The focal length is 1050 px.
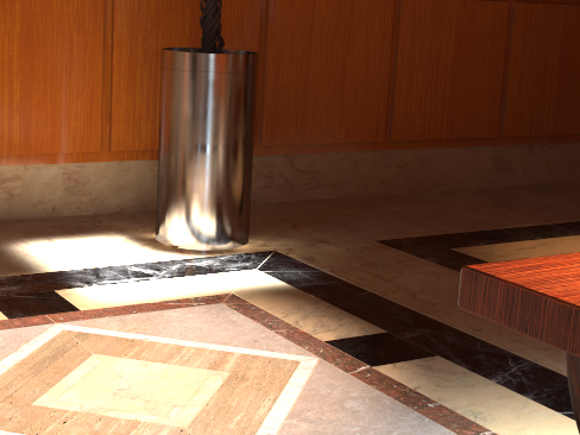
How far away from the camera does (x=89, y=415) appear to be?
254 centimetres

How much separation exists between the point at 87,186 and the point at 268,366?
6.70 ft

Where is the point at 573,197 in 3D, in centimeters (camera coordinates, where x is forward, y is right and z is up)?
(588, 156, 11)

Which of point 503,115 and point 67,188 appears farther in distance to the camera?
point 503,115

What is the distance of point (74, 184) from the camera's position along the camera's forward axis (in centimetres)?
468

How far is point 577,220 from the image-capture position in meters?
5.26

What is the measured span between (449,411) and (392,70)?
307cm

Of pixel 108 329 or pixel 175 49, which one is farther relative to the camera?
pixel 175 49

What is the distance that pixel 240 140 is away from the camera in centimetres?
420

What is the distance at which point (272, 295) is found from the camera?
3.65 meters

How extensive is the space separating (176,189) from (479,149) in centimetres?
235

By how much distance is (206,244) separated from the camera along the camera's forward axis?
13.8 feet

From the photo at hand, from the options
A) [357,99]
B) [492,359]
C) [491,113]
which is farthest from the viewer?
[491,113]

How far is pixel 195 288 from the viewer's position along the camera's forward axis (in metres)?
3.68

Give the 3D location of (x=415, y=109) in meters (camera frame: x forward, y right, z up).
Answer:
(5.62, 0.66, 0.57)

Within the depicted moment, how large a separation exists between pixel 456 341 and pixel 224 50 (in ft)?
5.83

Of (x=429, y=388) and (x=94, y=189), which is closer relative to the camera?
(x=429, y=388)

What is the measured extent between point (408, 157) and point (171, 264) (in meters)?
2.10

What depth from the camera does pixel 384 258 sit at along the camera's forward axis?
168 inches

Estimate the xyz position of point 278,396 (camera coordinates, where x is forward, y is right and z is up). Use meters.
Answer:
(2.74, -0.03, -0.46)

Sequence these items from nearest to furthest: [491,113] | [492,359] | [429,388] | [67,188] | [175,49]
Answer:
[429,388] < [492,359] < [175,49] < [67,188] < [491,113]

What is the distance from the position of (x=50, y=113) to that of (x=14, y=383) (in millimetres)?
2034

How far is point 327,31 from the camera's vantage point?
521 centimetres
